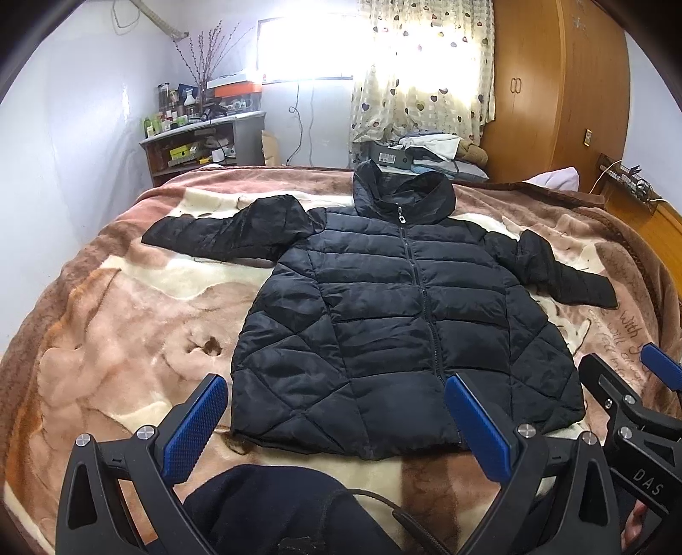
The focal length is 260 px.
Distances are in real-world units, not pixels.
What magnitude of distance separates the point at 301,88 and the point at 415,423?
1.855 metres

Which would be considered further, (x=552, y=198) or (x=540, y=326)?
(x=552, y=198)

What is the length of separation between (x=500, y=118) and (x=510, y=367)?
1552 millimetres

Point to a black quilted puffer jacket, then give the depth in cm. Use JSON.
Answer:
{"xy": [384, 325], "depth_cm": 35.3}

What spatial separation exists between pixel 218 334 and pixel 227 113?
1.589 meters

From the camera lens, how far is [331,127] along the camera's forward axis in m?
1.480

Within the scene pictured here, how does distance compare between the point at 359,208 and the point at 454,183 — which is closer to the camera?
the point at 359,208

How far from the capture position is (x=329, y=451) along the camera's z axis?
0.241m

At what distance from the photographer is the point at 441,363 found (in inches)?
12.23

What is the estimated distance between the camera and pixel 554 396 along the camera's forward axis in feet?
0.837

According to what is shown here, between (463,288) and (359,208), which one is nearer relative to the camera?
(463,288)

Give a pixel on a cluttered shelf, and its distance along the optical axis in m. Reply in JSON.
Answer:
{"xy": [200, 145], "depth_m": 1.288}

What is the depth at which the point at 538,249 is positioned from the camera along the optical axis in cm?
45.5

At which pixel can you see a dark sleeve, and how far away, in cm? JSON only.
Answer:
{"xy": [245, 231], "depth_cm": 49.2}

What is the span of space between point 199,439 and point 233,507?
0.108 m

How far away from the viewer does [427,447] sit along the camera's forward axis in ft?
0.788

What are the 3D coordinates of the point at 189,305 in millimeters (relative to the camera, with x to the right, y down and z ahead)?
(-255, 13, 399)

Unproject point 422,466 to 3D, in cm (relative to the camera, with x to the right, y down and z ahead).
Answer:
(9.3, 18.6, 23.7)

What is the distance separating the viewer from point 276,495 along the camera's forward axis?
14.3 cm

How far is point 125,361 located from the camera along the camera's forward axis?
0.986 feet
